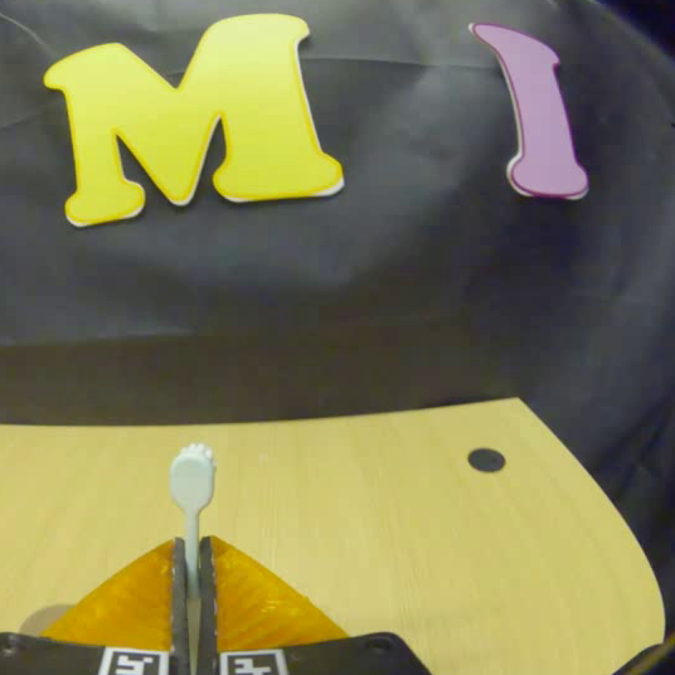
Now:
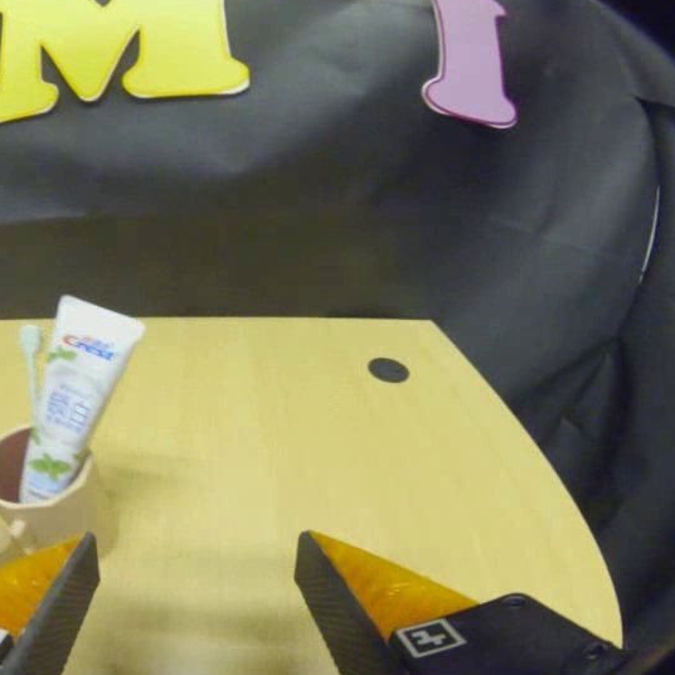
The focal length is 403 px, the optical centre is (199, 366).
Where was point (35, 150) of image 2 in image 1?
[129, 258]
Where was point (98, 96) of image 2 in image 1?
[189, 198]
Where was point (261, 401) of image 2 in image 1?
[379, 508]
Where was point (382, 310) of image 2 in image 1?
[472, 394]
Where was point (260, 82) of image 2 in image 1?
[353, 179]
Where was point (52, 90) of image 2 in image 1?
[137, 189]
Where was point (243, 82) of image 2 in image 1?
[338, 181]
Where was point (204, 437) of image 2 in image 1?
[333, 549]
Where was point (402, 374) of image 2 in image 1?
[499, 462]
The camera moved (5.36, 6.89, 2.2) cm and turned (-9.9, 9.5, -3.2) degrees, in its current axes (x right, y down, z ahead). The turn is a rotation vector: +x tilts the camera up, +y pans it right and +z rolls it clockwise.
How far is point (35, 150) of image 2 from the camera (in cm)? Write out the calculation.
In image 1: (129, 258)
Lens distortion: too large to triangulate
Estimated depth ~ 41.8 cm
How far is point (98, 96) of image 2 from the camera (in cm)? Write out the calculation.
In image 1: (189, 198)
Lens distortion: too large to triangulate
Estimated depth ~ 37.5 cm
